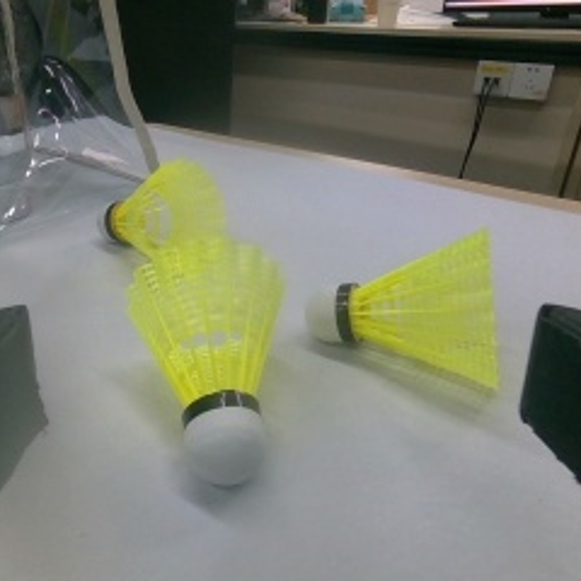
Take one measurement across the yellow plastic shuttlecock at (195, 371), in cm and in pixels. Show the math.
True size ≈ 7.7 cm
Opposite edges: (186, 452), (212, 238)
Size in the image = √((212 − 186)² + (452 − 238)²) = 216 px
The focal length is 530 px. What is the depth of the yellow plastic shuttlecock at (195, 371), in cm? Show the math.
Depth = focal length × true size ÷ size in the image = 530 × 7.7 ÷ 216 = 18.9 cm
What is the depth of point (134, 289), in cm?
20.5
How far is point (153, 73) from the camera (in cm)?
117.4
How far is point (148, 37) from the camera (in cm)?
113.2
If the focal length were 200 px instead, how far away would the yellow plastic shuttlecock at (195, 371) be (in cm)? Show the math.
Depth = focal length × true size ÷ size in the image = 200 × 7.7 ÷ 216 = 7.1 cm
